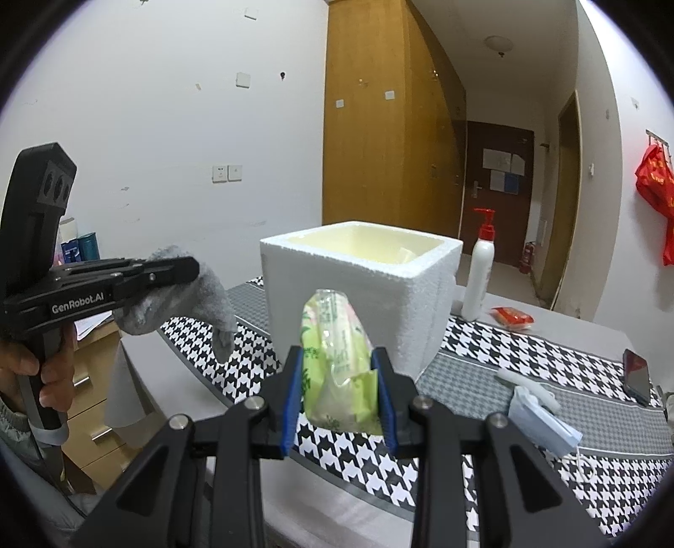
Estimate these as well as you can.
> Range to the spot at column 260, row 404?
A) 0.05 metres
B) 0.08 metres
B)
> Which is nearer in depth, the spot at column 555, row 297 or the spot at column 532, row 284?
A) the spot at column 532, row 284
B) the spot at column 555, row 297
B)
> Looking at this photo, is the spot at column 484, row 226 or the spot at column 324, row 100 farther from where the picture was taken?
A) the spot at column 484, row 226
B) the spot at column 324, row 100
B)
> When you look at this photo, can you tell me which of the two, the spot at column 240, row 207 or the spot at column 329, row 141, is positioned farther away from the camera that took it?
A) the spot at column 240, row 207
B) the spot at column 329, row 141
B)
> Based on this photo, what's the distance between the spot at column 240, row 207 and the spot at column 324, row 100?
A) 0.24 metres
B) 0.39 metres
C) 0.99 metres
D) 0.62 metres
C)
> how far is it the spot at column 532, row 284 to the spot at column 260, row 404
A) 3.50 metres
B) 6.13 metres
A)
